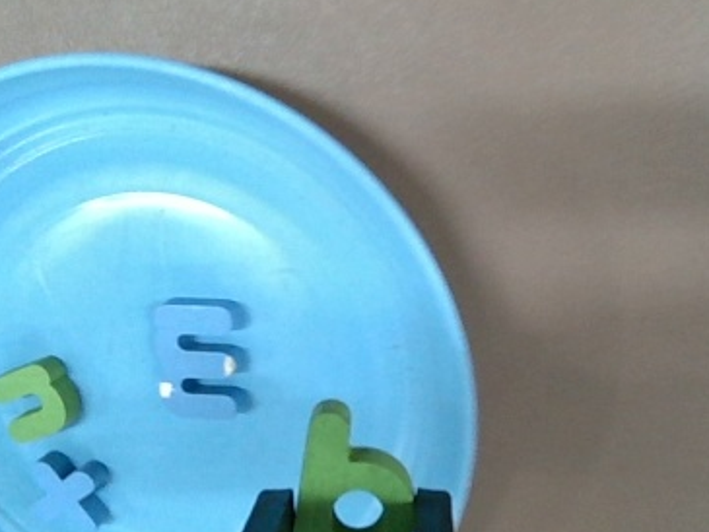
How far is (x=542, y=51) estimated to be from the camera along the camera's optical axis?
0.204 m

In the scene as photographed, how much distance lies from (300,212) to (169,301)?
0.050 metres

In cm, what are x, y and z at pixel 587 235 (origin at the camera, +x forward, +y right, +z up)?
(21.3, 6.7, 0.9)

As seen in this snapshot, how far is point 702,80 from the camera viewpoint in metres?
0.199

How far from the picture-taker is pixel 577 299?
0.218m

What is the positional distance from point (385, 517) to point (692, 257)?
0.120 m

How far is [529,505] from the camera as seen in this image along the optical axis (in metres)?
0.235

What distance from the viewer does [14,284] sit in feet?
0.791

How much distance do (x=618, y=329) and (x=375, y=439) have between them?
80 mm

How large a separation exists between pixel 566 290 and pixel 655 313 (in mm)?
27

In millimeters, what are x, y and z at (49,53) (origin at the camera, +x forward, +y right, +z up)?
(228, -90, 63)

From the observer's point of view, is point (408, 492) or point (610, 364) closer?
point (408, 492)

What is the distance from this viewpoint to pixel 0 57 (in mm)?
231

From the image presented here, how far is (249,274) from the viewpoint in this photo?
228 millimetres

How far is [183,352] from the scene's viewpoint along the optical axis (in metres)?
0.234

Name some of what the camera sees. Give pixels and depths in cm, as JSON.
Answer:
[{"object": "green letter", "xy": [55, 400], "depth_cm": 23.9}]

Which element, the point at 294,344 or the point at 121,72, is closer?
the point at 121,72

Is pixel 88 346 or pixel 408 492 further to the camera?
pixel 88 346
